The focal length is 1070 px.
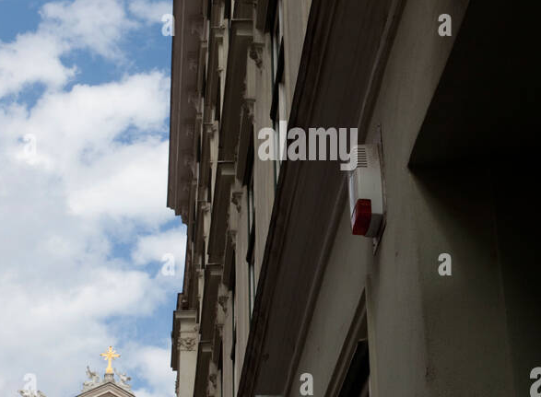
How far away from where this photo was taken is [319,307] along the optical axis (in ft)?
30.6

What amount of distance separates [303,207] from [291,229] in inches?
15.9

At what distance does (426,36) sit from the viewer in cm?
548

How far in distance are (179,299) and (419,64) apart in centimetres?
2577

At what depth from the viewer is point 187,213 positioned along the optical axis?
30.8 meters

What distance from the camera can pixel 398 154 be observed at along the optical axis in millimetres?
6093

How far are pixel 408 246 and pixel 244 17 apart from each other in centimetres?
858

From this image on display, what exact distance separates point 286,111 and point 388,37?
454cm

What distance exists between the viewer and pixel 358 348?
7.56 m

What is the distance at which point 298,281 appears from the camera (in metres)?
9.80

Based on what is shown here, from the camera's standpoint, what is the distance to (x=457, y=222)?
5634 mm

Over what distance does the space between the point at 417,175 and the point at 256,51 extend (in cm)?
775

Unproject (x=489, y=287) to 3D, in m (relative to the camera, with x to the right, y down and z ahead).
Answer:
(1.12, 0.46, 5.43)

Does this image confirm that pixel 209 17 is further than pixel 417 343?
Yes

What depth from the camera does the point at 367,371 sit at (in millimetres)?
7640

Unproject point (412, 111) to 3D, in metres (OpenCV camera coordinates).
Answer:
(0.77, -0.47, 5.75)

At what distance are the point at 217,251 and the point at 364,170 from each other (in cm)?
1154

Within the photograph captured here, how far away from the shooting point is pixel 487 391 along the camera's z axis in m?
5.17

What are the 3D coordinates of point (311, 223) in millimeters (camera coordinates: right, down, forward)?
(352, 209, 8988)
